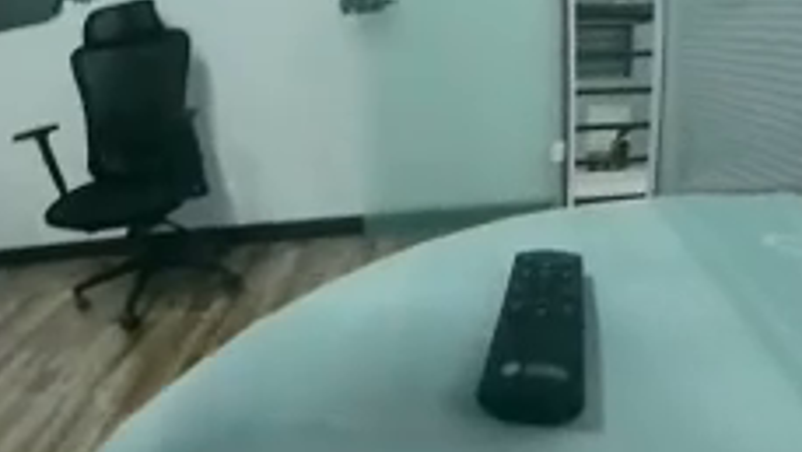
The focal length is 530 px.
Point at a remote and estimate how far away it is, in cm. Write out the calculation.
Location: (537, 359)
Opposite edges: (495, 339), (583, 339)
Size in the image = 583 − 495 = 88 px
Actual size ≈ 4.1 cm
Distance from the camera = focal length × actual size ÷ size in the image = 530 × 4.1 ÷ 88 = 24.7 cm
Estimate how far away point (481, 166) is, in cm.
223.5
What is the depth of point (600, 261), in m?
0.355
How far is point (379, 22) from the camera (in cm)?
196.1
